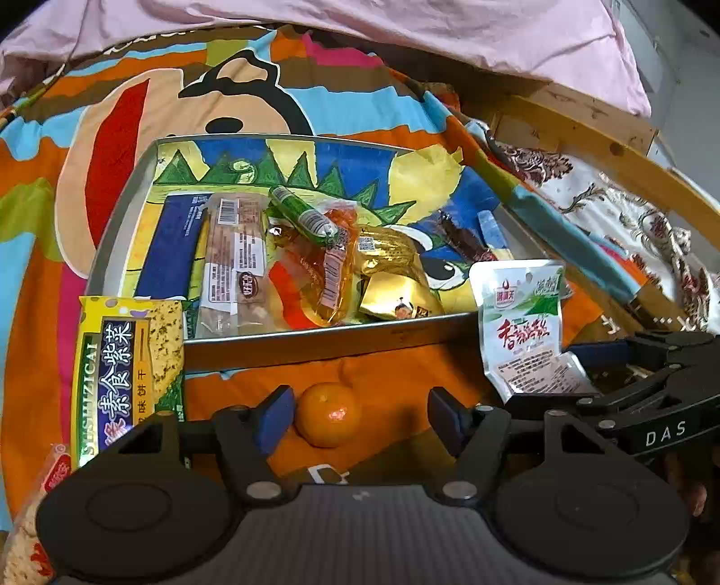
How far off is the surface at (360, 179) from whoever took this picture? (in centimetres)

Approximately 34.9 centimetres.

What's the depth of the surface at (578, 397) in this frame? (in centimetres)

The depth is 12.9 centimetres.

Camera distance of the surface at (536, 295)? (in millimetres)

215 millimetres or so.

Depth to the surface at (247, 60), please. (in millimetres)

That's 345 millimetres.

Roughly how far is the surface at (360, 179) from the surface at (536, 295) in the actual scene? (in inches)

My estimate is 9.0 inches.

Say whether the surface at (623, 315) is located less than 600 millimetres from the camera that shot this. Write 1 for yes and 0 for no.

1

